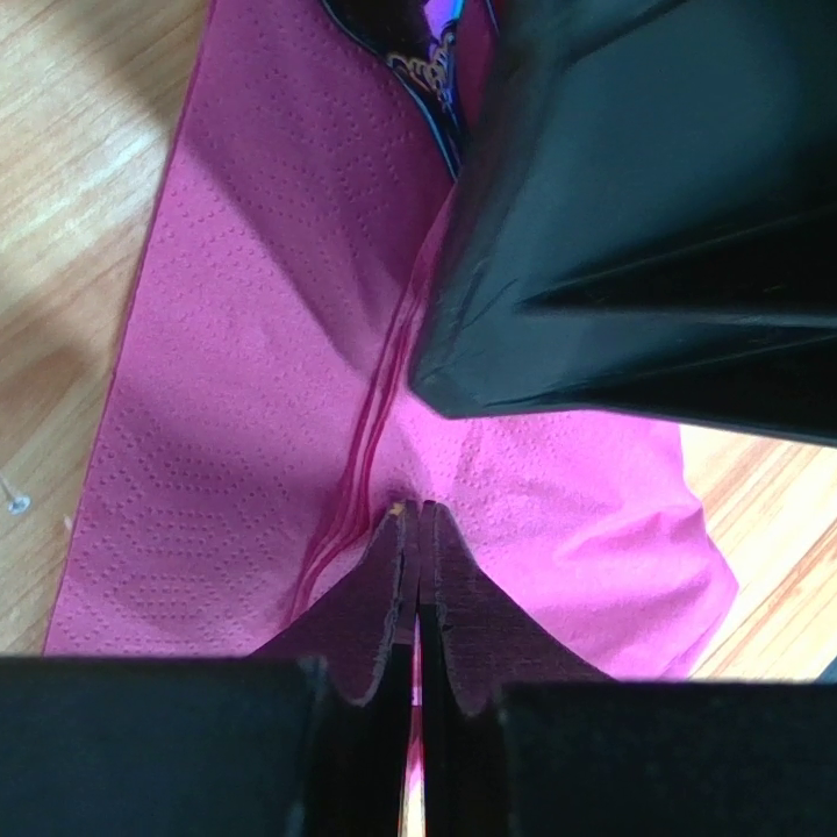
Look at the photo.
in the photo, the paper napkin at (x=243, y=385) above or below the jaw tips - Above.
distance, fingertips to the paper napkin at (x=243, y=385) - 0.045 m.
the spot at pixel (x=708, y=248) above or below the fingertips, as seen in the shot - Above.
